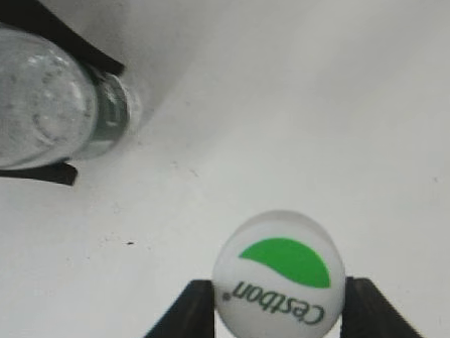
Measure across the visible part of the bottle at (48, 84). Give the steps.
Actual size: about 5.3 cm
Edge pixels: (48, 41), (48, 163)
Apparent size = 163 - 41 = 122 px
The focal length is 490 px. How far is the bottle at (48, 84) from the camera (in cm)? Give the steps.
Depth = focal length * actual size / apparent size = 490 * 5.3 / 122 = 21.3 cm
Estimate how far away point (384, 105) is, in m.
0.301
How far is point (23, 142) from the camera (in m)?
0.208
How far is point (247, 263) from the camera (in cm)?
11.2
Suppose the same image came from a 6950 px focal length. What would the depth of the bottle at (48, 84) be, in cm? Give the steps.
Depth = focal length * actual size / apparent size = 6950 * 5.3 / 122 = 301.9 cm
